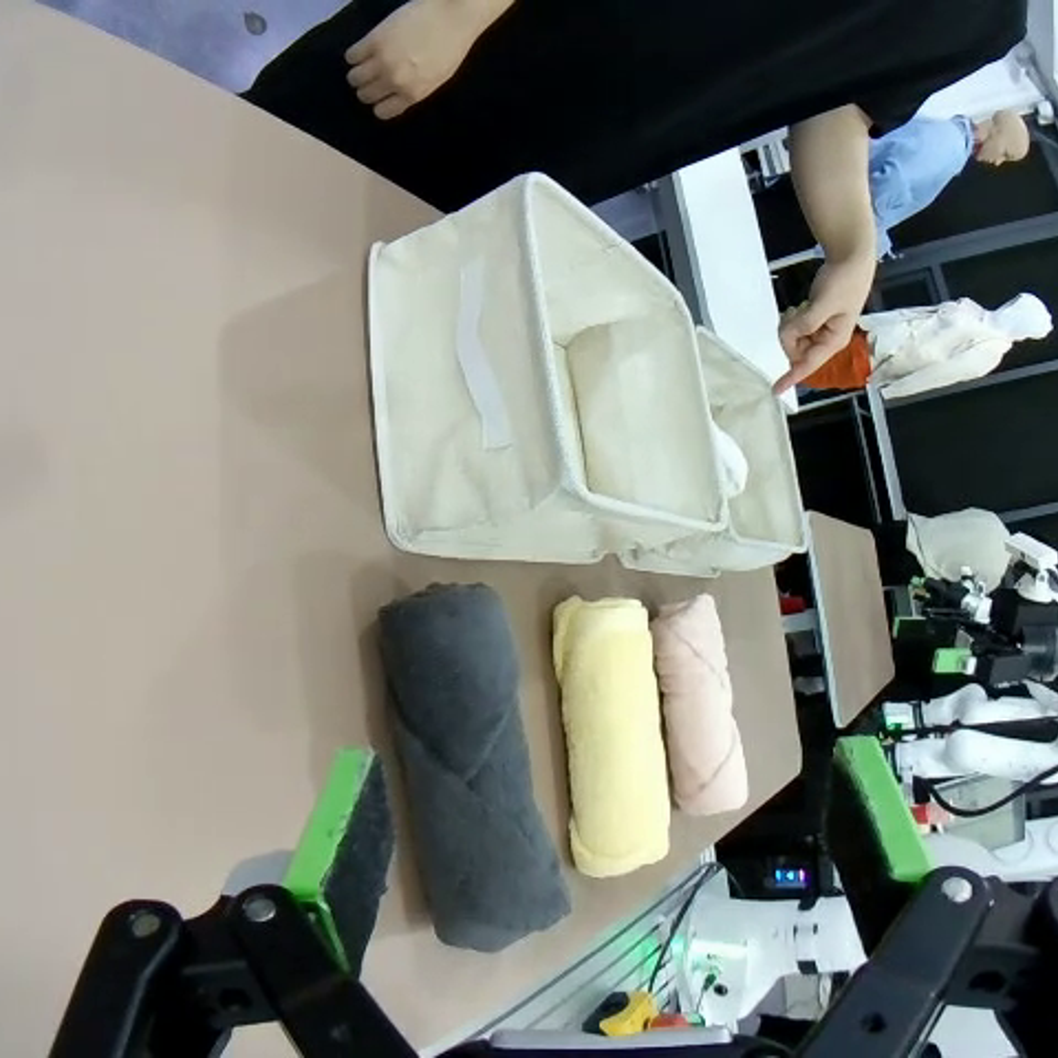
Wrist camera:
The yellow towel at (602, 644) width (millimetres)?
72mm.

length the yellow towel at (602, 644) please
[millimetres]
208mm.

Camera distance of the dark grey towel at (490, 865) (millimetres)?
409mm.

